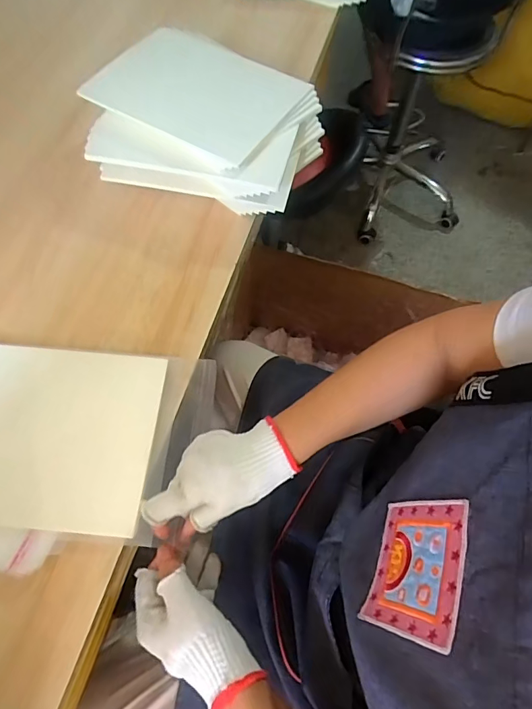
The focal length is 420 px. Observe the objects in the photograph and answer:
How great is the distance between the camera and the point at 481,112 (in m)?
1.66

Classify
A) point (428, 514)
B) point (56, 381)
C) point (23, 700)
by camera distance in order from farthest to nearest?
1. point (56, 381)
2. point (23, 700)
3. point (428, 514)

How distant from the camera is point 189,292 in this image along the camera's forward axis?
53.7 centimetres

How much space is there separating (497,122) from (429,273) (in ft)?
2.59

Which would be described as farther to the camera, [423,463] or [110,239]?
[110,239]

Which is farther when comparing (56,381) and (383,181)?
(383,181)

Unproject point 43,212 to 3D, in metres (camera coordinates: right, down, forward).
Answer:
(-0.296, -0.189, 0.564)

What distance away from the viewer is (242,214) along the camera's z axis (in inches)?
23.01

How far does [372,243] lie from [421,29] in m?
0.68

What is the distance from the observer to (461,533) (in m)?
0.25

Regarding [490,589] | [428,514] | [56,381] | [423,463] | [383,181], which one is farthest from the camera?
[383,181]

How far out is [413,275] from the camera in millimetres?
1562

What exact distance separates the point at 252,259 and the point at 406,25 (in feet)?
2.21

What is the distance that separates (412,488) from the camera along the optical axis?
30.3cm

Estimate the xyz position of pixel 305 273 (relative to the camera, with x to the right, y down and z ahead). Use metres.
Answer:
(0.097, -0.199, 1.041)

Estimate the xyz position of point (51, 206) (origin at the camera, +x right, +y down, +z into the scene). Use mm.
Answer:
(-286, -197, 565)

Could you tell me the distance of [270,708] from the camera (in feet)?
1.07

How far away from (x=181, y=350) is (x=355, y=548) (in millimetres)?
278

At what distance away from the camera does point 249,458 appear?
0.39 metres

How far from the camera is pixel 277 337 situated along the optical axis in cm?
127.5

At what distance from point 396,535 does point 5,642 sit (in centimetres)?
35.3

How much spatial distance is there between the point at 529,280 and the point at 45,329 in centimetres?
162.6

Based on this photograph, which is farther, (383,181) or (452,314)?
(383,181)
